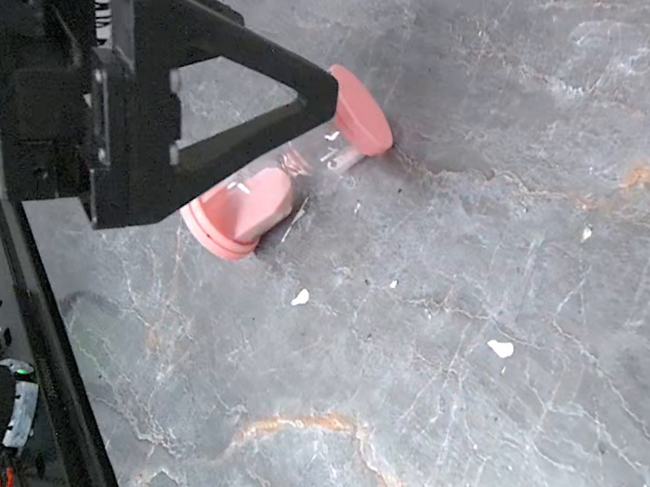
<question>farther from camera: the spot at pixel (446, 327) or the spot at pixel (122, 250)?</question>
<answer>It's the spot at pixel (122, 250).</answer>
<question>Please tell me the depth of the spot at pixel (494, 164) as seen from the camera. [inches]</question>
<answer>It's roughly 10.2 inches from the lens.</answer>
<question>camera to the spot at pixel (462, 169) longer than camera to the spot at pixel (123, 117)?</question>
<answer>Yes</answer>
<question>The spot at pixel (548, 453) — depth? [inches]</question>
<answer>Somewhere near 7.8 inches.</answer>
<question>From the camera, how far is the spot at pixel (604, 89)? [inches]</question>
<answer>Somewhere near 9.1 inches.</answer>
